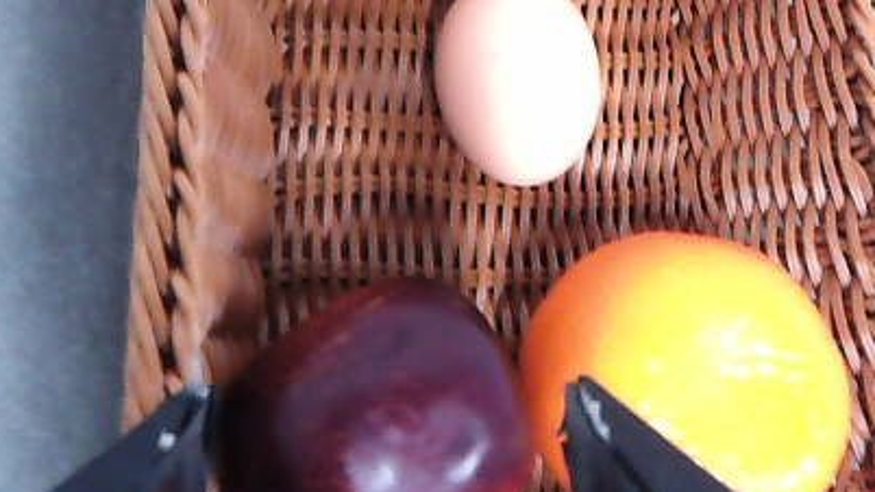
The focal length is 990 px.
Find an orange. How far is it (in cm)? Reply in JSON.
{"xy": [688, 325], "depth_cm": 22.5}
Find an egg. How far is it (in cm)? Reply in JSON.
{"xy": [514, 44], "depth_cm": 25.4}
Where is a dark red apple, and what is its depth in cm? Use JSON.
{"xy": [375, 447], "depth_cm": 19.8}
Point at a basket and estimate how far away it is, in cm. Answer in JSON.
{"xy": [301, 175], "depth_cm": 27.1}
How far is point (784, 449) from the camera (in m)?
0.221
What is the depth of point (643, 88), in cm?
30.6
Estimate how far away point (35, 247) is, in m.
0.257
